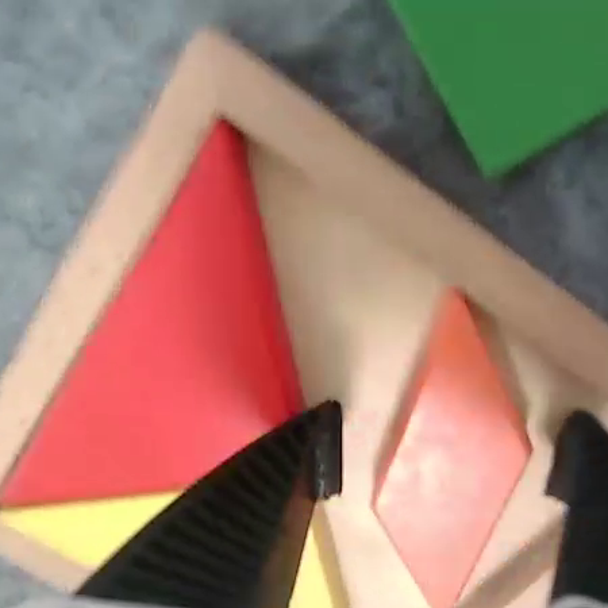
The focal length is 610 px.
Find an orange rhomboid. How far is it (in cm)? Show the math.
Position in the image: (456, 466)
Edges: (395, 435), (518, 480)
Size in the image = sqrt((518 - 395)^2 + (480 - 435)^2) = 131 px
Real size ≈ 2.6 cm
Distance = focal length * real size / size in the image = 610 * 2.6 / 131 = 12.1 cm
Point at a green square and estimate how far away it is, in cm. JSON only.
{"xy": [542, 61], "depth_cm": 9.3}
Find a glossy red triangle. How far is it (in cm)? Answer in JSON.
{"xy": [165, 353], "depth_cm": 12.2}
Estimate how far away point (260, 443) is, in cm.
10.8
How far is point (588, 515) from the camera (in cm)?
9.3
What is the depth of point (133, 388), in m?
0.126
